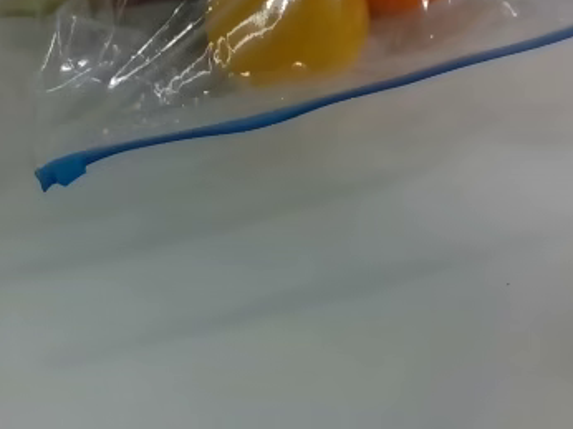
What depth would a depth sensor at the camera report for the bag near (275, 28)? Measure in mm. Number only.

451

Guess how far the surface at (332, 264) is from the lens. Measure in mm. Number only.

422

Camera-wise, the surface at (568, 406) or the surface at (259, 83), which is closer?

surface at (568, 406)

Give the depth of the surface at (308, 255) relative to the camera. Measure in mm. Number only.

423

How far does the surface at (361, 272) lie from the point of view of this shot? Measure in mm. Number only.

420

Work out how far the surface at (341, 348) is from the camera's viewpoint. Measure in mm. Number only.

394

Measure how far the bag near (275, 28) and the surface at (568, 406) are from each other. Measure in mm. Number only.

199

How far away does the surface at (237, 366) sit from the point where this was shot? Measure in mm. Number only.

384

